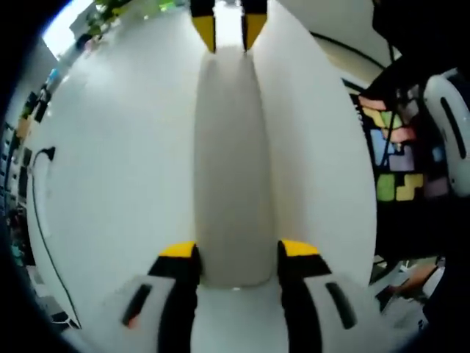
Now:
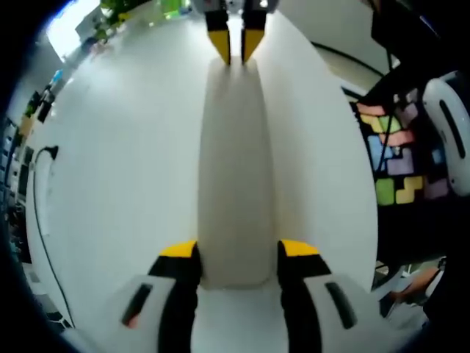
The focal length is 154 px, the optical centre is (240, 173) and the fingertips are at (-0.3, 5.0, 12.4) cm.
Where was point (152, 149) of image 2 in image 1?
[145, 148]
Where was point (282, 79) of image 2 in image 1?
[280, 71]
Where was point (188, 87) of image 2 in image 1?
[182, 82]
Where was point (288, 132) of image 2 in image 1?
[285, 127]
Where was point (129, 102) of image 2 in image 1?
[124, 99]
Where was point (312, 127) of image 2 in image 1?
[309, 122]
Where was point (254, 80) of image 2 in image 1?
[250, 73]
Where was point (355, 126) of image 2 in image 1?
[357, 119]
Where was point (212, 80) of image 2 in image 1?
[205, 73]
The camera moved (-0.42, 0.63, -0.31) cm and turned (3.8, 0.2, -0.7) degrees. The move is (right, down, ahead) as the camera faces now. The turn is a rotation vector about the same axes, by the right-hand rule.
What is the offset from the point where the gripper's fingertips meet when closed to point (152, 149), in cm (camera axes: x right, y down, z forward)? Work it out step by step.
Same point in image 1: (145, 148)
Lens distortion: too large to triangulate
Depth by eye ≈ 14.4 cm
Right of the camera ≈ -9.4 cm
Down from the camera ≈ -2.5 cm
Offset = (right, down, depth) - fingertips = (-9.4, -2.5, 14.4) - (-0.3, 5.0, 12.4) = (-9.1, -7.5, 2.0) cm
Would closing now pinch that exact spot? no
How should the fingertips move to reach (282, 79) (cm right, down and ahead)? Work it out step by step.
Same point in image 1: (280, 71)
Lens distortion: too large to triangulate
Depth by eye ≈ 17.6 cm
Right of the camera ≈ 5.7 cm
Down from the camera ≈ -12.8 cm
Offset = (right, down, depth) - fingertips = (5.7, -12.8, 17.6) - (-0.3, 5.0, 12.4) = (6.0, -17.8, 5.2) cm
Would closing now pinch that exact spot? no
